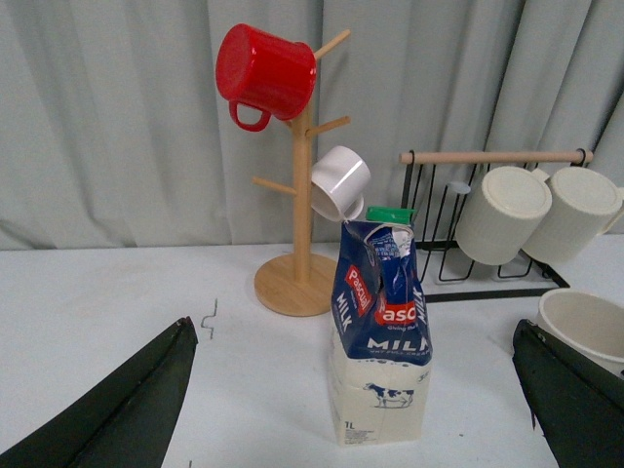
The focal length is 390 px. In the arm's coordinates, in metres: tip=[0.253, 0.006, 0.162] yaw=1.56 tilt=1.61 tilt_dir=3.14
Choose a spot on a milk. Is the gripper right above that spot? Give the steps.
Milk: pixel (381, 365)
Spot straight below the gripper: below the image
Gap right in the image ≈ 0.047 m
Gap up in the image ≈ 0.126 m
Image right, in the arm's axes = (cos(yaw), sin(yaw)) = (cos(1.56), sin(1.56)) = (0.011, 1.000)
Image up, in the arm's axes = (-sin(yaw), cos(yaw)) = (-1.000, 0.011)
Move = gap right * image right + gap up * image up = 0.047 * (0.011, 1.000) + 0.126 * (-1.000, 0.011) = (-0.125, 0.048) m
Target = tip + move = (0.253, 0.006) + (-0.125, 0.048) = (0.128, 0.054) m
Length of the move = sqrt((-0.125)^2 + 0.048^2) = 0.134 m
Lined up (within 0.02 m)? 0.134 >= 0.02, so no
